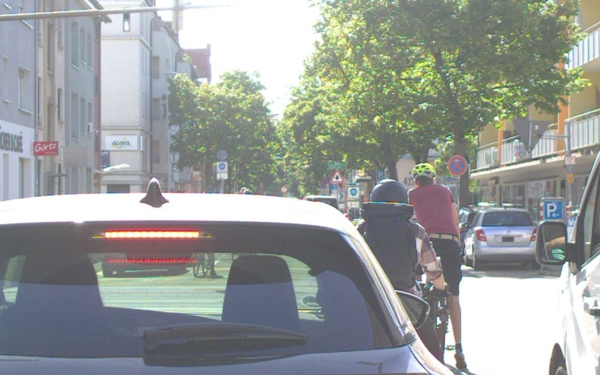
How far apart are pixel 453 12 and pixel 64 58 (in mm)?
18354

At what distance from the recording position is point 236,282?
16.1 ft

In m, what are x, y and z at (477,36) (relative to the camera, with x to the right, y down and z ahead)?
(4.91, -4.16, 52.50)

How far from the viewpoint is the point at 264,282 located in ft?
16.1

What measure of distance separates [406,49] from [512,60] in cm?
311

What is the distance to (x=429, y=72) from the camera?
6050 cm

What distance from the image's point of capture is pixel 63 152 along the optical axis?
6239cm

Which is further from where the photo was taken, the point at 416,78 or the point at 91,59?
the point at 91,59

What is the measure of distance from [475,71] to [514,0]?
2.88 meters

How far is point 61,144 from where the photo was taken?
62.3 metres

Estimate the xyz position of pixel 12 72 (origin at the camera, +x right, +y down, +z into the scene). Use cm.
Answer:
(-836, -332, 5508)

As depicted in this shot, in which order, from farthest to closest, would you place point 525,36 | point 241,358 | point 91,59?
1. point 91,59
2. point 525,36
3. point 241,358

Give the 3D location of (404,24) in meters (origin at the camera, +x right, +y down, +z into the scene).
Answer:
(3.09, -4.80, 56.27)

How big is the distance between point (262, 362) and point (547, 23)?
164ft

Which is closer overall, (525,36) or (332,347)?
(332,347)

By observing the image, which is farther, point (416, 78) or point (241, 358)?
point (416, 78)

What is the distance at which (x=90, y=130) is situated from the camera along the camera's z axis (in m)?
76.9

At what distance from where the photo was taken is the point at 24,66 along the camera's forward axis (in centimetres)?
5728

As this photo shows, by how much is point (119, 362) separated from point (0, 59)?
4808 centimetres

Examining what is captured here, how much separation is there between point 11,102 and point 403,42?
11377 millimetres

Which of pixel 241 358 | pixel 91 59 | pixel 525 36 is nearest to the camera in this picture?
pixel 241 358

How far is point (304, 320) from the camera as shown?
4786 mm

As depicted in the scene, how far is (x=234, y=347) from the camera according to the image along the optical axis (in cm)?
464
